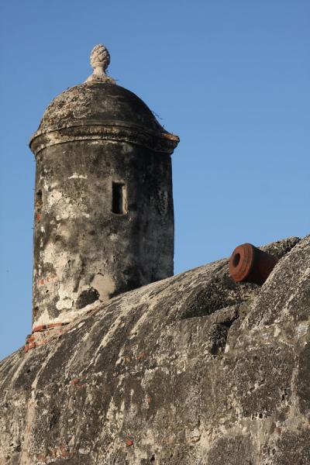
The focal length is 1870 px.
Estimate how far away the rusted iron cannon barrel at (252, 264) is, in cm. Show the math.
Edge pixels: (230, 256), (268, 276)
Real span ≈ 25.2 cm
Apparent span = sqrt((268 - 230)^2 + (276 - 256)^2) = 43 px
Depth = focal length * real span / apparent span = 1870 * 25.2 / 43 = 1095.9 cm
